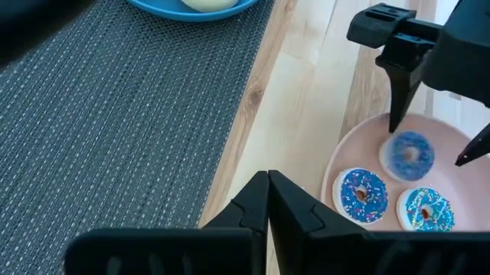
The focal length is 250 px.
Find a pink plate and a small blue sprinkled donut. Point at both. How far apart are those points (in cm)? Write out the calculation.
Pink plate: pixel (462, 182), depth ≈ 24.7 cm
Small blue sprinkled donut: pixel (360, 194), depth ≈ 21.7 cm
Difference in the image plane ≈ 11.7 cm
Depth difference = 24.7 − 21.7 = 3.0 cm
Distance = √(difference in the image plane² + depth difference²) = √(11.7² + 3.0²) = 12.1 cm
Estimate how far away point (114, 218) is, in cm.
20.0
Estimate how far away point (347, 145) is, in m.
0.230
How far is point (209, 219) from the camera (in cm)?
21.1
